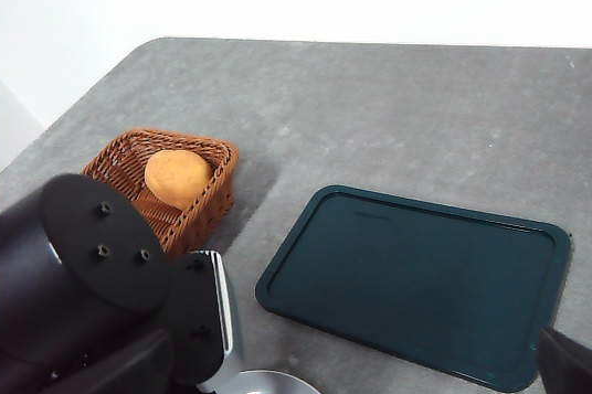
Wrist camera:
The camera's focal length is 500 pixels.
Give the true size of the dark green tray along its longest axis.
26.9 cm or so.
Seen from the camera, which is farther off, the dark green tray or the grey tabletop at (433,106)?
Farther: the grey tabletop
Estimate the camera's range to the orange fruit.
Approximately 54.0 cm.
